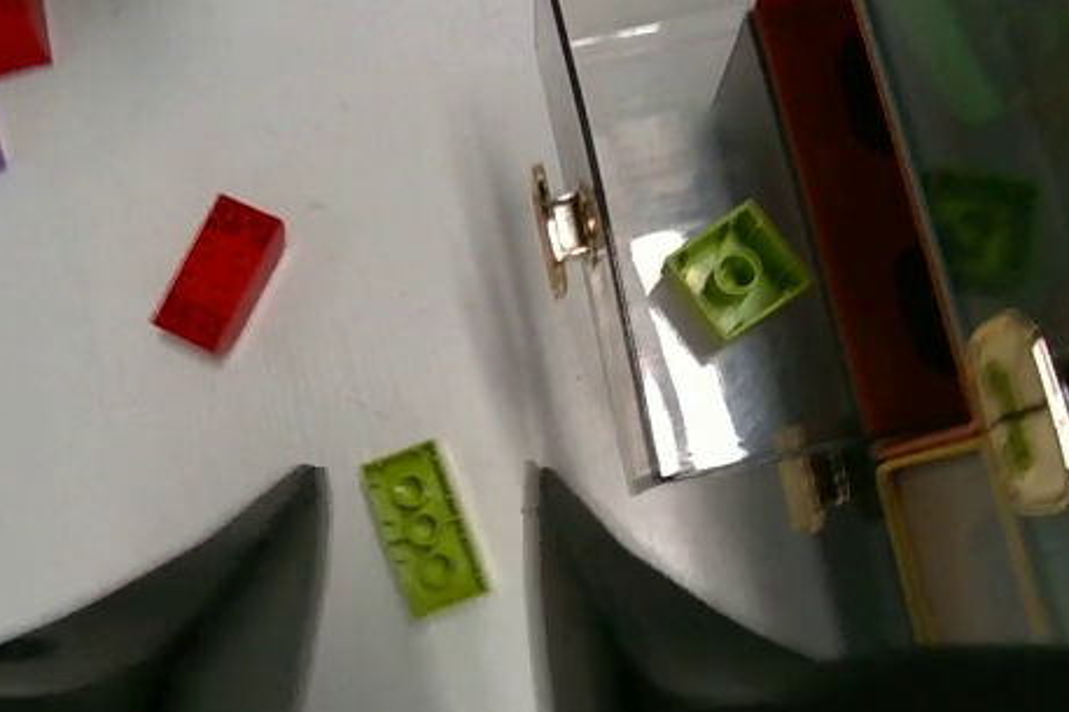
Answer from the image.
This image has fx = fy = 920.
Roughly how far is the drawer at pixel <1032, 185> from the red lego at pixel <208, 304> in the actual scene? approximately 29.7 centimetres
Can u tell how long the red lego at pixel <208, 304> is approximately 6.3 centimetres
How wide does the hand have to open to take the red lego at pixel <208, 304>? approximately 3.4 centimetres
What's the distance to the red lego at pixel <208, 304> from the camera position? approximately 38.0 centimetres
